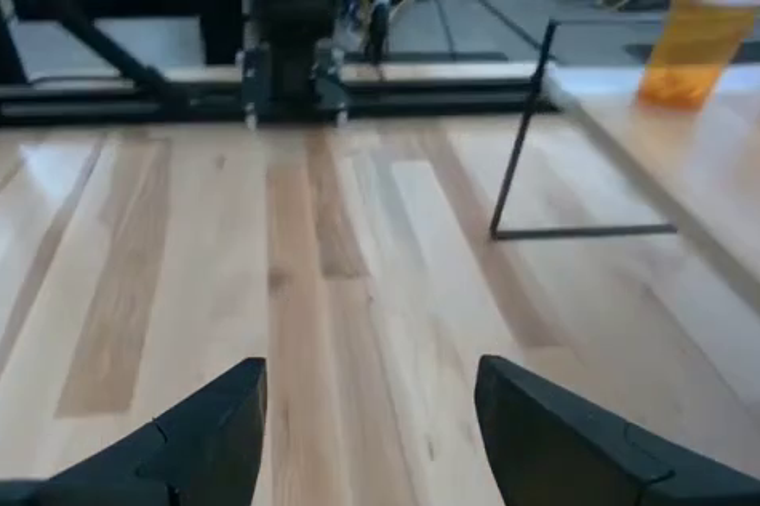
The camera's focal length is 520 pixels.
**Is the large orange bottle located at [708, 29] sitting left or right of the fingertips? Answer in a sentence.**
Pretty sure it's right.

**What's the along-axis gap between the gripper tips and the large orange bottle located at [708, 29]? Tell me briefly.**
221mm from the fingertips.

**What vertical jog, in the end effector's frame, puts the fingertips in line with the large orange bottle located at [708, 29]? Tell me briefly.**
Should be 91mm up.

